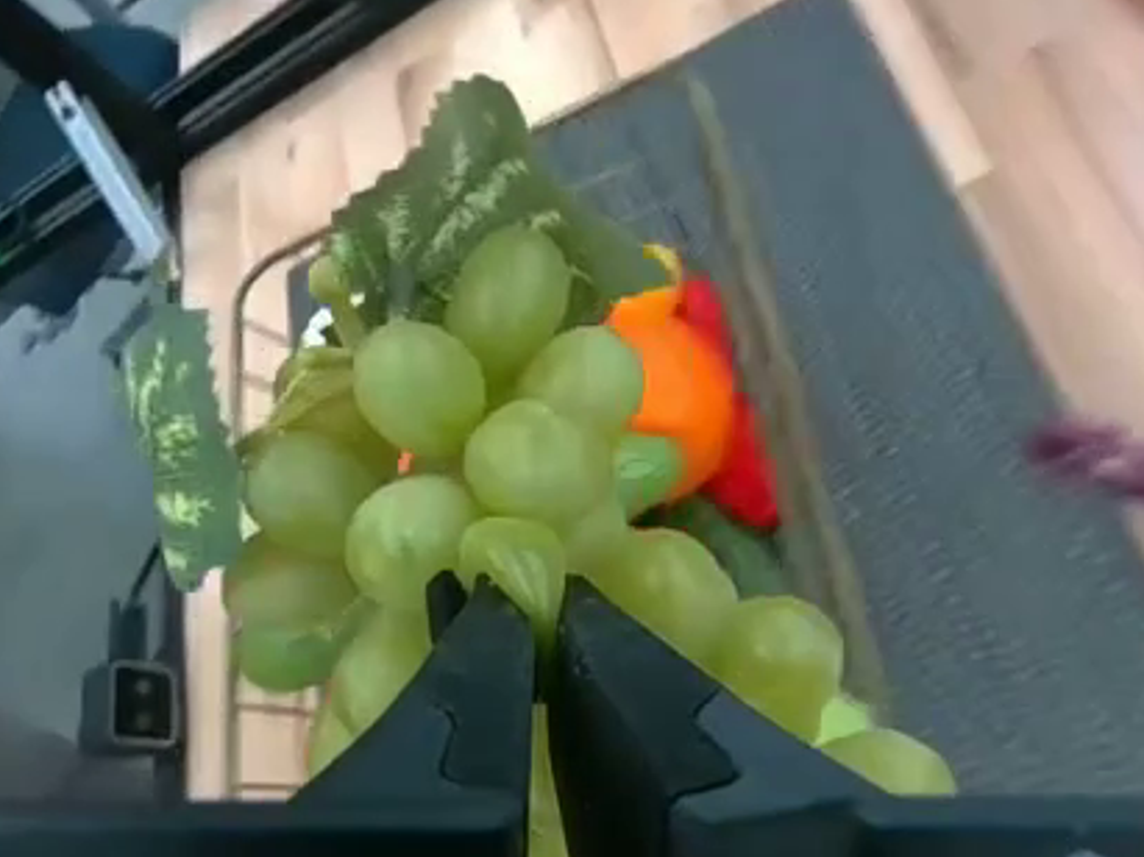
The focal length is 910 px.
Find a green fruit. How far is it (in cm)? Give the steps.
Pixel: (510, 290)
Edge pixels: (465, 341), (557, 249)
Size in the image = √((557 − 465)² + (341 − 249)²) = 130 px
True size ≈ 2.0 cm
Distance = focal length × true size ÷ size in the image = 910 × 2.0 ÷ 130 = 14.0 cm
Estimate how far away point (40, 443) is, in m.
2.115
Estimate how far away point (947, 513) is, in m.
0.345
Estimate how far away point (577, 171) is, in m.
0.496
